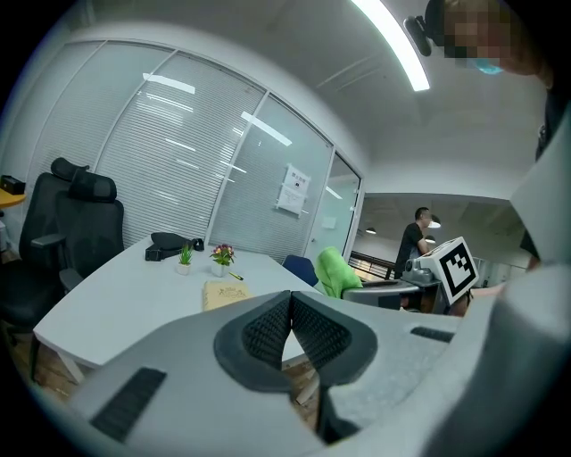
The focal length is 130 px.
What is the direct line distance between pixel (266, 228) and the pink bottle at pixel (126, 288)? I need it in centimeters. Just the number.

not in view

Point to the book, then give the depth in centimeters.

(223, 293), 38.7 cm

